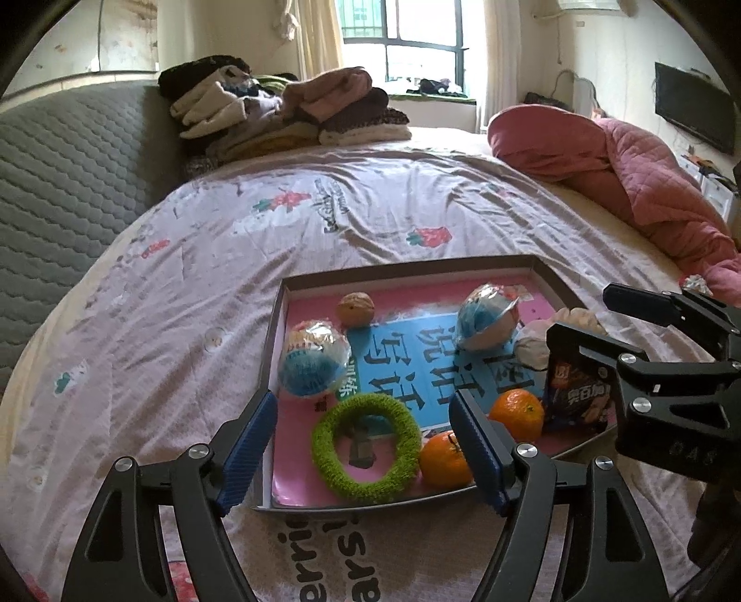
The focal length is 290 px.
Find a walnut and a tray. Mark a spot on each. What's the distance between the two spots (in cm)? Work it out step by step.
Walnut: at (356, 310), depth ≈ 25.9 cm
Tray: at (420, 291), depth ≈ 30.3 cm
Difference in the image plane ≈ 7.1 cm
Depth difference = 30.3 − 25.9 = 4.4 cm
Total distance = √(difference in the image plane² + depth difference²) = √(7.1² + 4.4²) = 8.4 cm
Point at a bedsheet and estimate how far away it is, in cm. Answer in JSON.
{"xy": [129, 373], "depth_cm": 22.7}
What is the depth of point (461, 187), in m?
0.530
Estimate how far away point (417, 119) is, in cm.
225.8
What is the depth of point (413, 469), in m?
0.153
